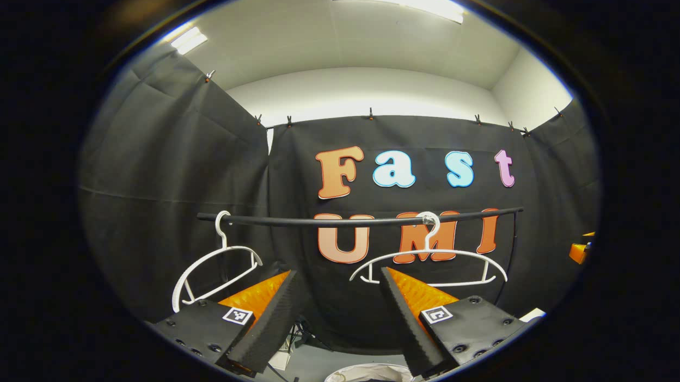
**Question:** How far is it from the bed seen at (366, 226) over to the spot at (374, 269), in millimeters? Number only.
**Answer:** Not in this picture

**Question:** Do you think the spot at (227, 185) or the spot at (320, 167) is closer to the camera?
**Answer:** spot at (227, 185)

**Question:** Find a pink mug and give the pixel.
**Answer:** Not in this picture

**Question:** What distance is the spot at (335, 145) from the camera at, in millimeters? Number only.
**Answer:** 1069

**Question:** Is there a black metal rail in this image? Answer yes or no.
**Answer:** Yes

